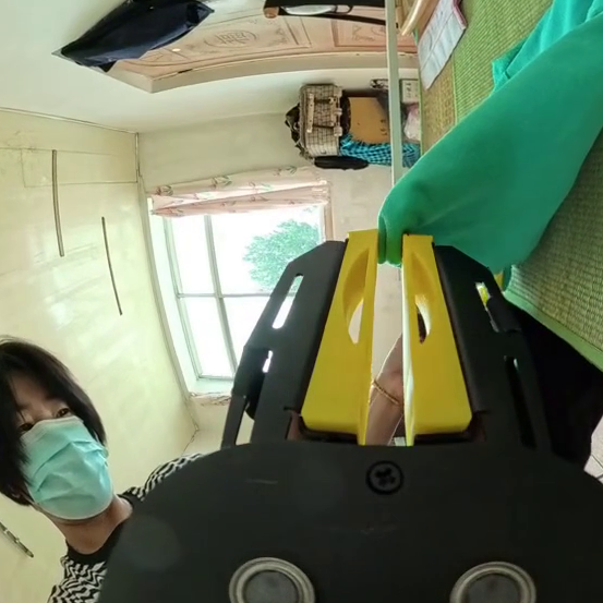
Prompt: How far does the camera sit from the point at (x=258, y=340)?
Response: 84 mm from the camera.

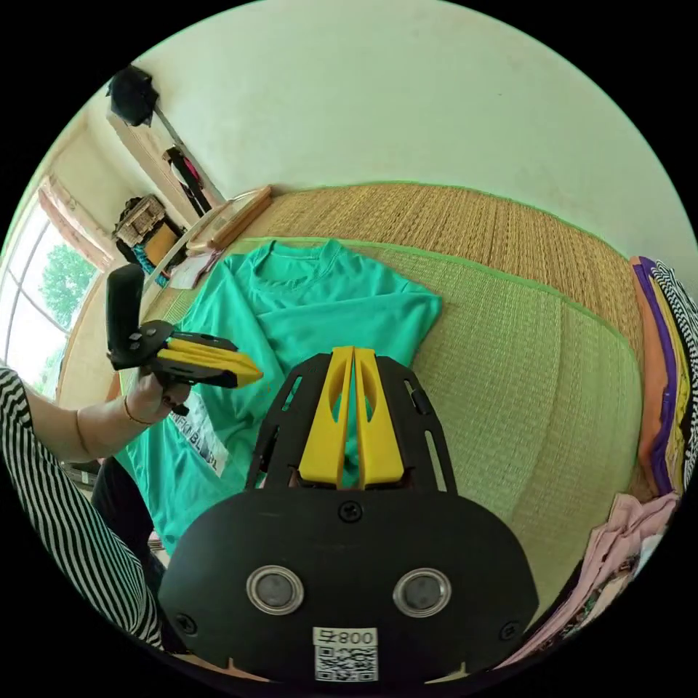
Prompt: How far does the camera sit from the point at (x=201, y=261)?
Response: 541 mm from the camera.

